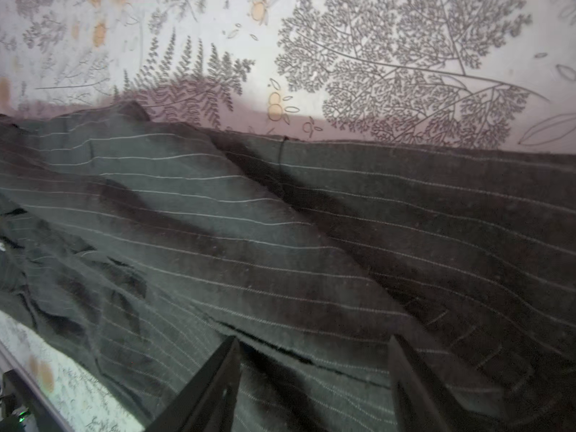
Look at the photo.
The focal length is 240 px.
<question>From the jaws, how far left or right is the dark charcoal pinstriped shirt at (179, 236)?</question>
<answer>That's 77 millimeters left.</answer>
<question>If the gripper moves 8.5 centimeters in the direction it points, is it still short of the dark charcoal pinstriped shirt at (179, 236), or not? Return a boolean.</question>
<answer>False</answer>
